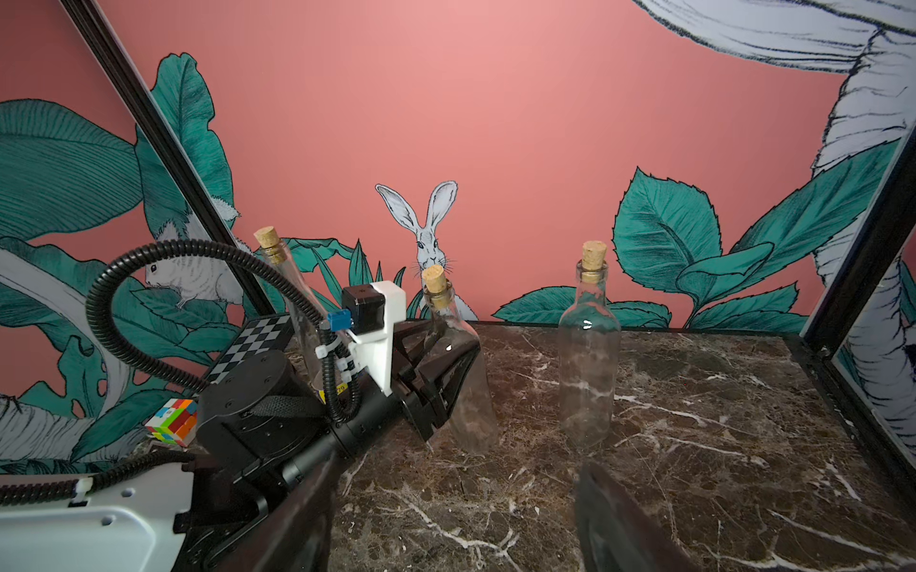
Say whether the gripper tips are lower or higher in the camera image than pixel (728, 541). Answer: In the camera image, the gripper tips appear higher than pixel (728, 541).
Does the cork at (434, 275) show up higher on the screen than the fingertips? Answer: Yes.
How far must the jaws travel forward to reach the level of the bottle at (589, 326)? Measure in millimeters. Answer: The axial distance from the jaws to the bottle at (589, 326) is 232mm.
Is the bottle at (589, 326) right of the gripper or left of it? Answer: For alignment with the bottle at (589, 326), the direction of travel is right.
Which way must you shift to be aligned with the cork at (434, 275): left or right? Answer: To line up with the cork at (434, 275), the gripper must shift left.
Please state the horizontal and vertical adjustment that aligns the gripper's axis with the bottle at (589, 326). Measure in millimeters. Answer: Aligning the claw with the bottle at (589, 326) in the gripper frame takes 143mm to the right and 95mm down.
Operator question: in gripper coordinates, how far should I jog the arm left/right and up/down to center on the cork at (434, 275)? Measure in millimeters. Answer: Aligning the claw with the cork at (434, 275) in gripper coordinates takes 23mm to the left and 46mm down.
